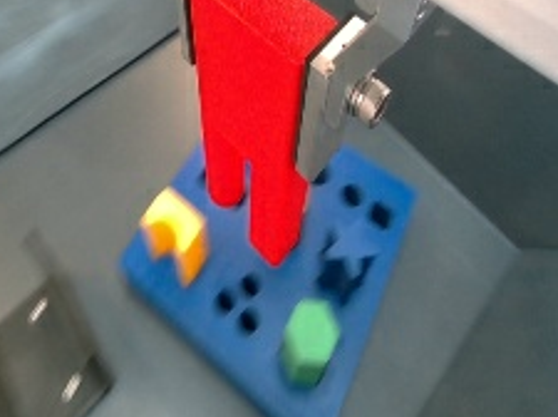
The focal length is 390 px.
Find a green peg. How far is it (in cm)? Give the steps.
Position in the image: (313, 341)
Edges: (283, 331), (330, 352)
Size in the image = sqrt((330 - 283)^2 + (352 - 331)^2) = 51 px
Physical size: about 3.8 cm
Distance = focal length * physical size / size in the image = 390 * 3.8 / 51 = 29.1 cm
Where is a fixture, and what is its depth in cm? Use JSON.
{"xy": [38, 358], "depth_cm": 38.7}
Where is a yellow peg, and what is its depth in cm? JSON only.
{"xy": [172, 227], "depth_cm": 35.4}
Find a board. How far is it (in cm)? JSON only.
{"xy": [239, 338], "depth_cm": 35.1}
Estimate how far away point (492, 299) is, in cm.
41.3
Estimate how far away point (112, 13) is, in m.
0.56
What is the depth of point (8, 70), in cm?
50.4
